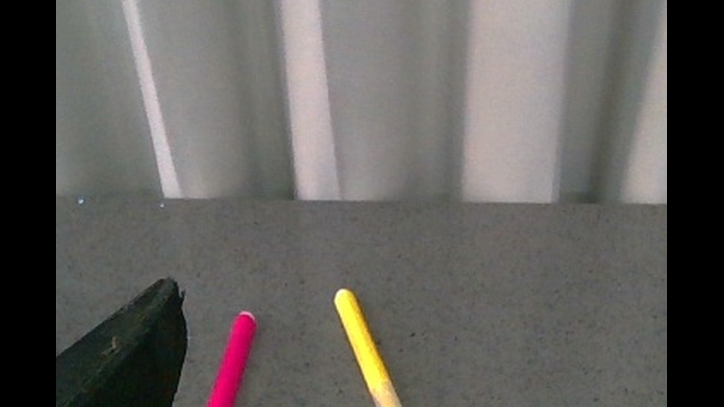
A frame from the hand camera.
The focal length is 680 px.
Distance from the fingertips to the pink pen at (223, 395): 15 inches.
